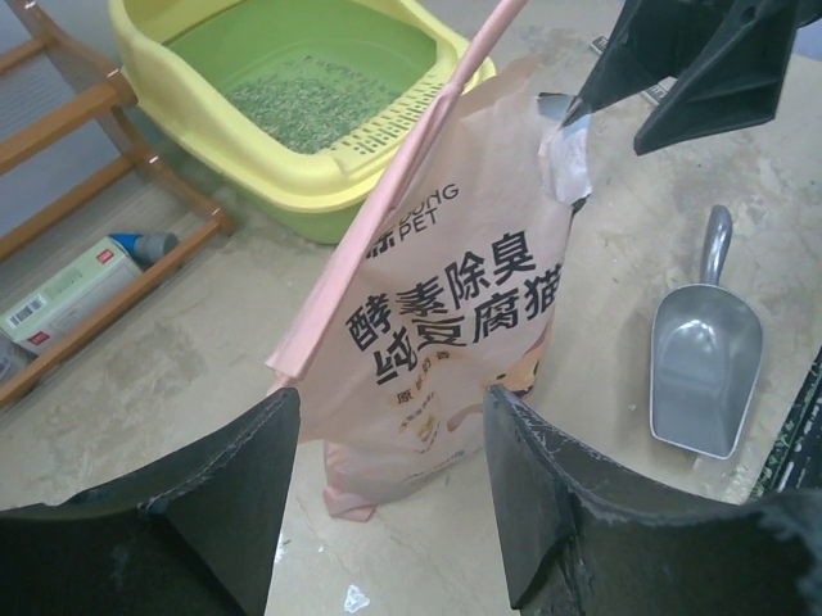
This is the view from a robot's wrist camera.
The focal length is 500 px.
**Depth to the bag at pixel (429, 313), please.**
I'd estimate 23 cm.

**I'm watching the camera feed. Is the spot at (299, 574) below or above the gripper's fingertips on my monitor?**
In the 2D image, the spot at (299, 574) is below the gripper's fingertips.

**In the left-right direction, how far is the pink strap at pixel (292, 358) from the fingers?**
Best guess: 3 cm to the left.

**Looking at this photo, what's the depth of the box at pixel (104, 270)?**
Depth: 44 cm.

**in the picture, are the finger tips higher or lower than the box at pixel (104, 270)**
The finger tips are lower in the picture.

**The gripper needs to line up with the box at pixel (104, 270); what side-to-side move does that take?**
About 27 cm to the left.

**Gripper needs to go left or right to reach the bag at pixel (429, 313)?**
Right, judging by the image.

